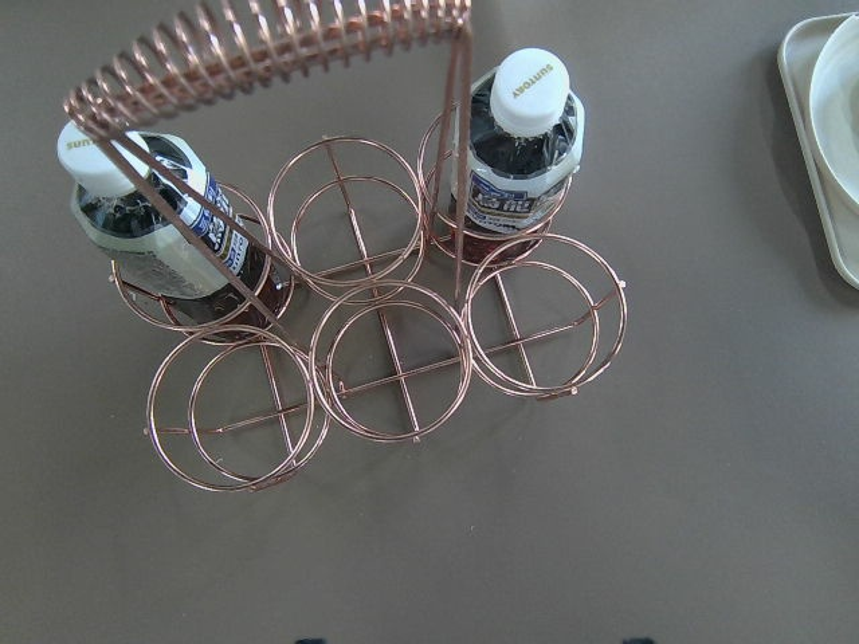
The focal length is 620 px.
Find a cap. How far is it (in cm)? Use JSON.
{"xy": [532, 79], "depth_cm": 24.8}
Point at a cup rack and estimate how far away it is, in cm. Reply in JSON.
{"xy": [195, 63], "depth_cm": 13.1}
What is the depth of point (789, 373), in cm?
44.4
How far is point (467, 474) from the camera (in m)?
0.43
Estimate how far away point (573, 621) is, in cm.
41.7
